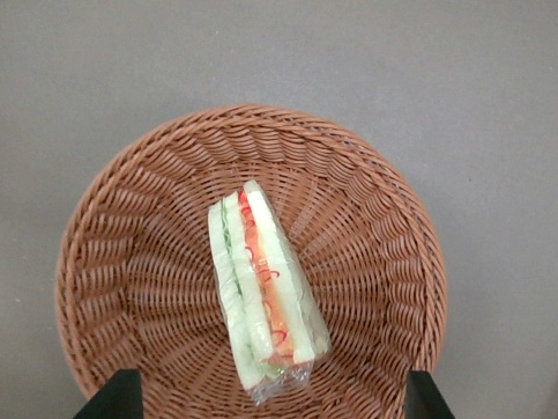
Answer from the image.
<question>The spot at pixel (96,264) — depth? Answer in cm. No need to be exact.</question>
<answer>Depth: 36 cm.</answer>
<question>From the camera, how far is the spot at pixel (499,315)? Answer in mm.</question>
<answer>It's 376 mm away.</answer>
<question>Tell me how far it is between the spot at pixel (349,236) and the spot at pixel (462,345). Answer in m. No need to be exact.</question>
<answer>About 0.14 m apart.</answer>
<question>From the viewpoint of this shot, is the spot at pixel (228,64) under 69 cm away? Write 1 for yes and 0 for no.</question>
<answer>1</answer>
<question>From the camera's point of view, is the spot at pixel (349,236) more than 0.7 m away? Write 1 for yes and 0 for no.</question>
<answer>0</answer>
